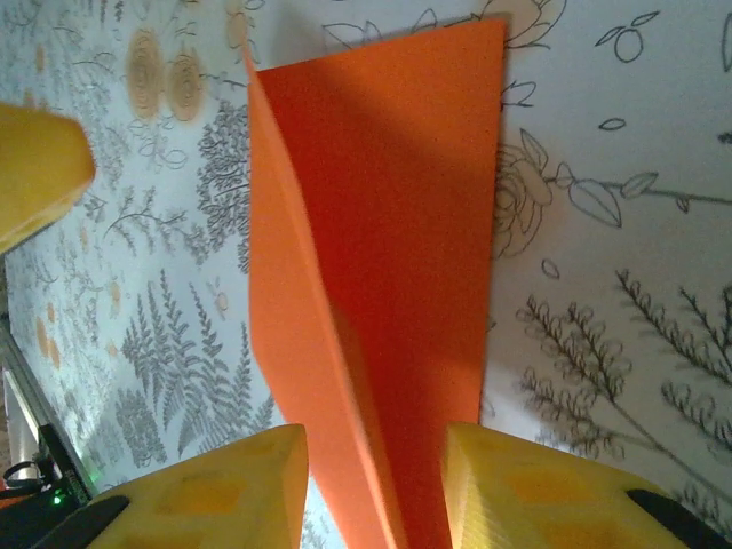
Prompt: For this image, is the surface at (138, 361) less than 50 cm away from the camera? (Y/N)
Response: Y

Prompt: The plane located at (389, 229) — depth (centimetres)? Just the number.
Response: 11.7

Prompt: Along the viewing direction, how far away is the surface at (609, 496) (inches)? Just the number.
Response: 2.4

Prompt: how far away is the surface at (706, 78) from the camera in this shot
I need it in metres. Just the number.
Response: 0.073

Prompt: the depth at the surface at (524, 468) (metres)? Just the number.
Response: 0.071

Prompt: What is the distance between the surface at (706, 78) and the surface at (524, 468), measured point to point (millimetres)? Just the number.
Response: 70

